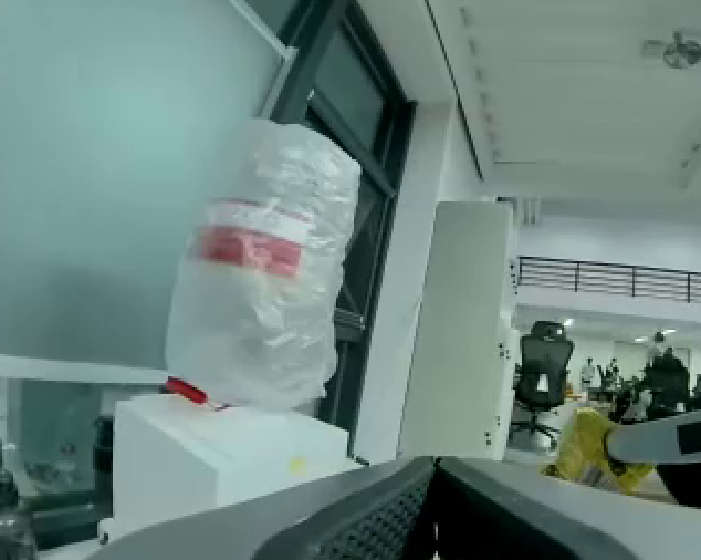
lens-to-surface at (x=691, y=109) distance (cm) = 156
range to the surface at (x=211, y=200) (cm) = 53
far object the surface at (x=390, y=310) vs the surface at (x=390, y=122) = surface at (x=390, y=122)
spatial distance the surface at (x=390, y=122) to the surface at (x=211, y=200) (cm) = 200
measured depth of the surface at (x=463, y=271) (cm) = 175
